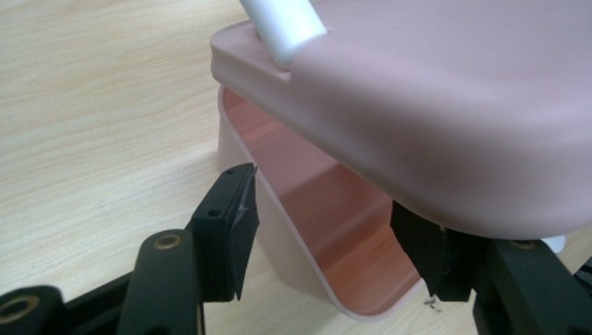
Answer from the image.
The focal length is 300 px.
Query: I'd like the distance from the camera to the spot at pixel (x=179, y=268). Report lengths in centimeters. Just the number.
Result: 6.0
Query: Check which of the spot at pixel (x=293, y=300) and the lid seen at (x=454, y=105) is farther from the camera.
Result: spot at pixel (x=293, y=300)
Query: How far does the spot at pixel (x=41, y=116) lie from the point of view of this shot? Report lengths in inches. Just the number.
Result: 9.8
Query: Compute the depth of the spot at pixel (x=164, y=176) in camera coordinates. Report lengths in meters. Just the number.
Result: 0.265
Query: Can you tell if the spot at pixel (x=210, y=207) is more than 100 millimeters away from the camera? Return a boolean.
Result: False
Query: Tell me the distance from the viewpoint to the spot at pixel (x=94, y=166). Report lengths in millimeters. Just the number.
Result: 250
